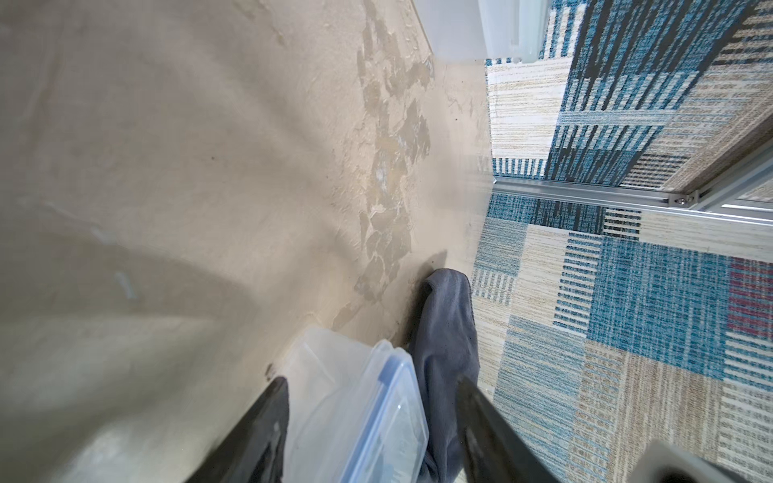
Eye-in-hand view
Along the viewing direction, how far away is the grey-blue cloth seen at (x=444, y=341)? ~10.8 in
What's the left-right separation from the fingertips to the grey-blue cloth seen at (x=444, y=341)? 2.8 in to the right
